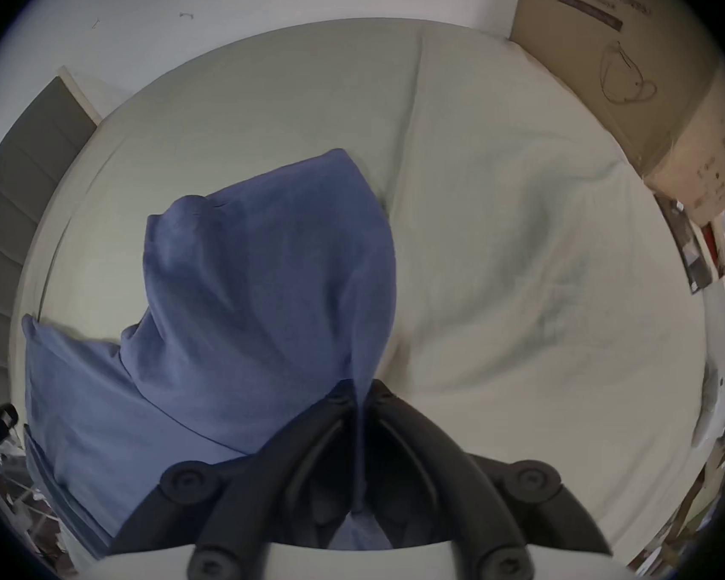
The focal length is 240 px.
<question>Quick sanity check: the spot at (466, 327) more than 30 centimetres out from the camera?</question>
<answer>Nope.</answer>
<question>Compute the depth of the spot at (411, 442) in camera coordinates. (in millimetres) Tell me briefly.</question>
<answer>The range from the camera to the spot at (411, 442) is 63 millimetres.</answer>
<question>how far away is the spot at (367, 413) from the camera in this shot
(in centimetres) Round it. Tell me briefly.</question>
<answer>Along the camera's viewing axis, the spot at (367, 413) is 9 centimetres out.</answer>
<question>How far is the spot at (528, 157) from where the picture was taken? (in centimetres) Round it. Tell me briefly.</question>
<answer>Looking through the camera, the spot at (528, 157) is about 15 centimetres away.</answer>
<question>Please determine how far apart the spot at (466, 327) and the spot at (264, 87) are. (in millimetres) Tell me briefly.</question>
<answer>Measured in 3D, the distance from the spot at (466, 327) to the spot at (264, 87) is 323 millimetres.</answer>
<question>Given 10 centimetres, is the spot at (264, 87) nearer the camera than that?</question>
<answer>Nope.</answer>
